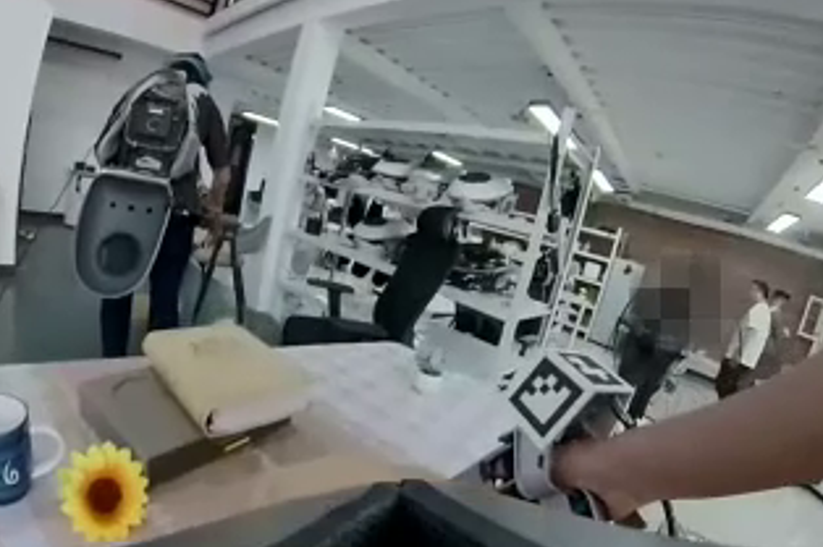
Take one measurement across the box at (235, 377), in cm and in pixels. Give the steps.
Physical size ≈ 18.2 cm
Endpoints: (166, 388), (299, 368)
Apparent size = √((299 − 166)² + (388 − 368)²) = 134 px
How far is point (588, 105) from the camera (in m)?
3.327
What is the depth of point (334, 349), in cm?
92.5
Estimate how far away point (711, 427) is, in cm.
22.4
